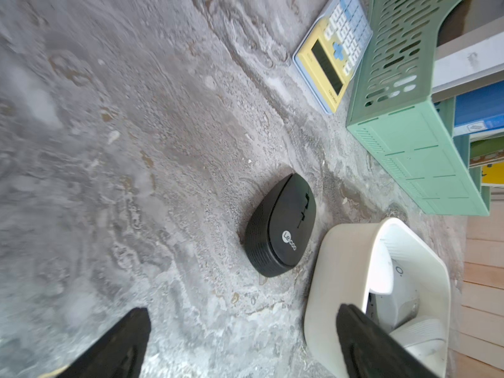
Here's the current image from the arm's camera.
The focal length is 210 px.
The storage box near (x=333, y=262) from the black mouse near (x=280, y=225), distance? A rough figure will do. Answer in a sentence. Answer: Measured point to point, the storage box near (x=333, y=262) and the black mouse near (x=280, y=225) are 0.08 metres apart.
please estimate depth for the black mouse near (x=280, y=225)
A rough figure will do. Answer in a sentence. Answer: Relative to the camera, the black mouse near (x=280, y=225) sits at a depth of 0.18 metres.
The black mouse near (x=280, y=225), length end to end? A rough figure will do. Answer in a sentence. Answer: The actual length of the black mouse near (x=280, y=225) is close to 0.09 metres.
